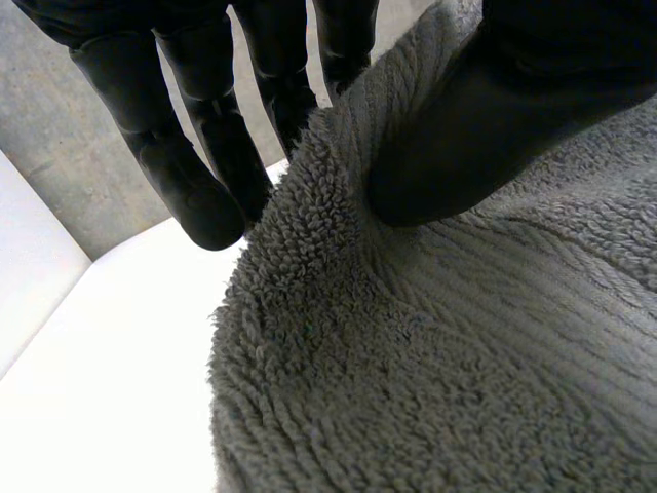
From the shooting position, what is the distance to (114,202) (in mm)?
564

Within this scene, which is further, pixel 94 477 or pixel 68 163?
pixel 68 163

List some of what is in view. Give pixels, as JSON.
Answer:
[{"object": "towel", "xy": [431, 350]}]

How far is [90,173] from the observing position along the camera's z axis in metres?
0.545

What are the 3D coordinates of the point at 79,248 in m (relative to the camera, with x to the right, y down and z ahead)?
(-0.356, -0.003, 0.571)

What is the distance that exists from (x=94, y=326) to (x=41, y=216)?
0.225 meters

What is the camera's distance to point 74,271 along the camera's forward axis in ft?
1.867

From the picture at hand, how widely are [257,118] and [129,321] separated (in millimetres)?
354

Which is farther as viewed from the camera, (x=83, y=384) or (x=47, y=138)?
(x=47, y=138)

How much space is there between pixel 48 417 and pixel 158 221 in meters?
0.327

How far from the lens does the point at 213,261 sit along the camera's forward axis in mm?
431

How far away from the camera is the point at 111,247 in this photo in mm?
581

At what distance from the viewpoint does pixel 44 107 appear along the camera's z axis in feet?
1.667

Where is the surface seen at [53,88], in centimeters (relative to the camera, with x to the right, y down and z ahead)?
(-34.9, -20.4, 50.6)

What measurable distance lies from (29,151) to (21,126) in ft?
0.100

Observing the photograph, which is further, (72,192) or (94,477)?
(72,192)

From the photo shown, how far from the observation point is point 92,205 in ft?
1.827

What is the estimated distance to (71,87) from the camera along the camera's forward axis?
0.511m
